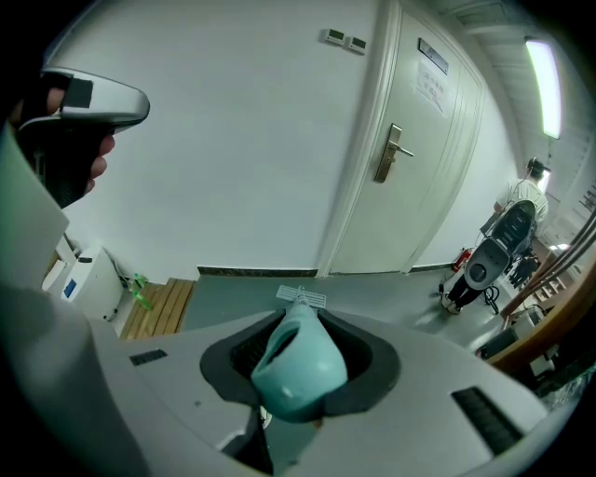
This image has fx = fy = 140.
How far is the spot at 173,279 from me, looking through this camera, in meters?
Maybe 1.044 meters.
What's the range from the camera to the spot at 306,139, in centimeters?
The camera is 62.7 centimeters from the spot at 306,139.
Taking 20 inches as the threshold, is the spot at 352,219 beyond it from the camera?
yes
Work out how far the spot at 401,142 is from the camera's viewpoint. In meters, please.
Depth: 0.664 meters.
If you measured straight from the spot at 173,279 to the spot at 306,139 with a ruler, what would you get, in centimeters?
158.6 centimeters or so.
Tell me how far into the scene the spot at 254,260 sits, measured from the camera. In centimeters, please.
Depth: 105.0 centimeters.
